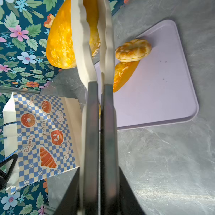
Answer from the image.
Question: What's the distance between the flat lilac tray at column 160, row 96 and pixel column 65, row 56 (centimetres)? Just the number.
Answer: 29.7

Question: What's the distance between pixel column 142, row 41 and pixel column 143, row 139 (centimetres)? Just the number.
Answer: 27.5

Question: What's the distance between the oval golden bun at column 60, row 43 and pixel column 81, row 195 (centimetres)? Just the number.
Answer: 14.1

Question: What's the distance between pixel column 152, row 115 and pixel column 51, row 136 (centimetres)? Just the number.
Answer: 33.3

